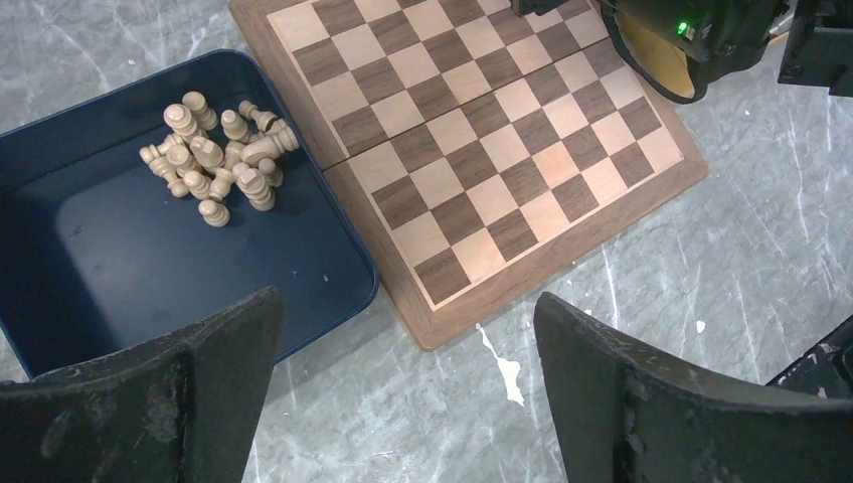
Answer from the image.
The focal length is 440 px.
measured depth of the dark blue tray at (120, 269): 286 millimetres
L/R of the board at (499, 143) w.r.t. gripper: Right
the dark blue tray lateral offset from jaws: Left by 198 millimetres
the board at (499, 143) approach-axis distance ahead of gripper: 187 millimetres
